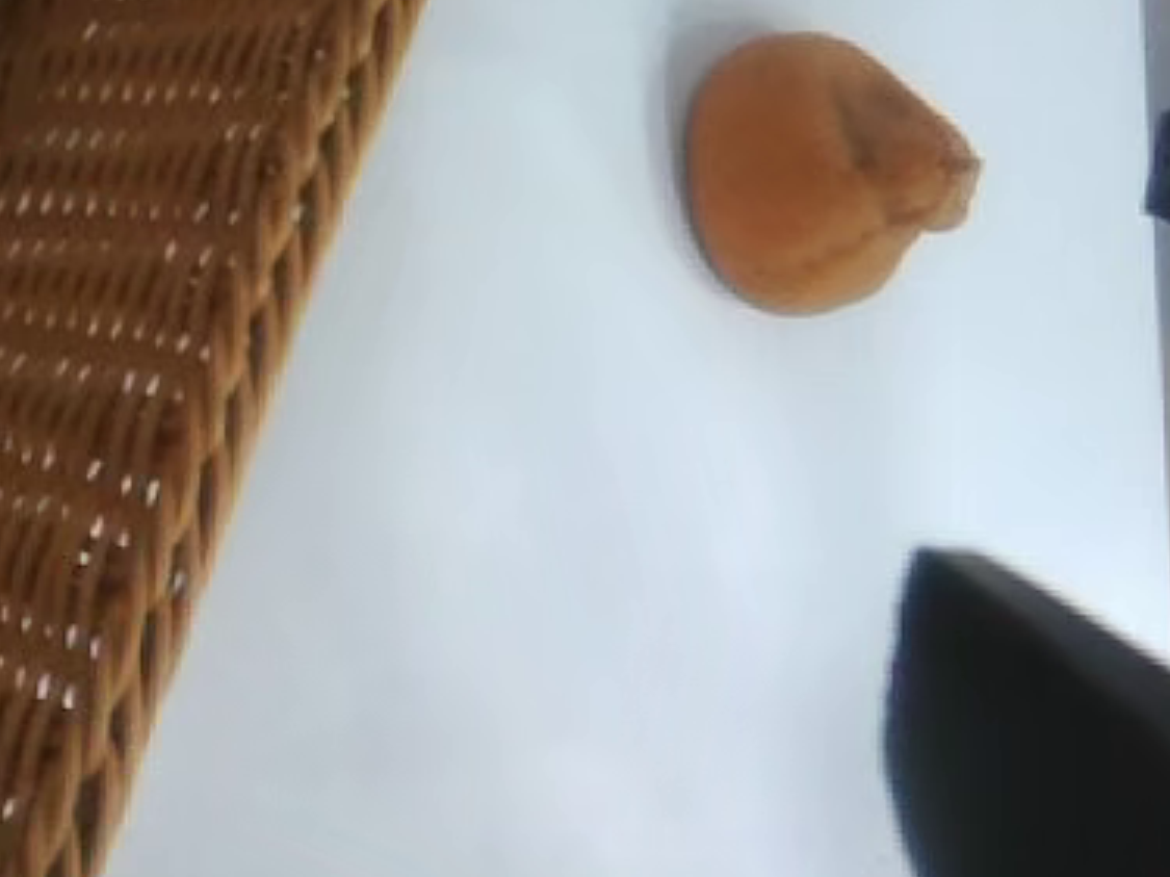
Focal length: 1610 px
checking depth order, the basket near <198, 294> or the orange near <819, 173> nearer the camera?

the basket

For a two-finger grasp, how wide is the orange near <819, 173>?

0.073 m

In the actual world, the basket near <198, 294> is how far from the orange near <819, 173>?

0.251 m

